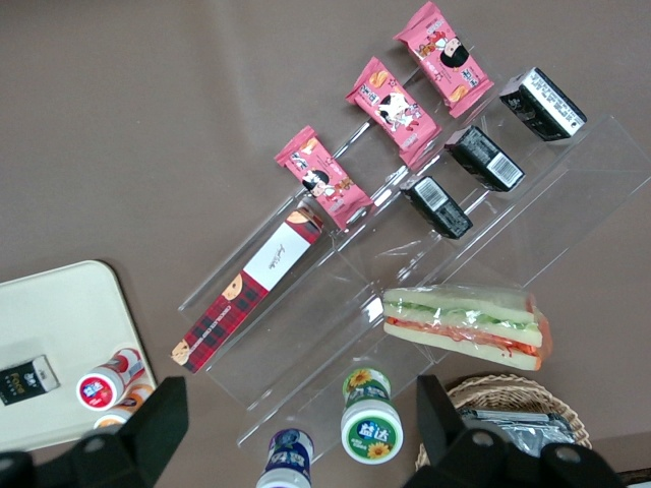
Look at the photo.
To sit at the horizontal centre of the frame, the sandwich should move left.
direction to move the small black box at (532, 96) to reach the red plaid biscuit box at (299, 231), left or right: left
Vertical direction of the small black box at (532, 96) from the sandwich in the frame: up
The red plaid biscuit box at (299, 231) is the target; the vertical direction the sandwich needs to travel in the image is up.
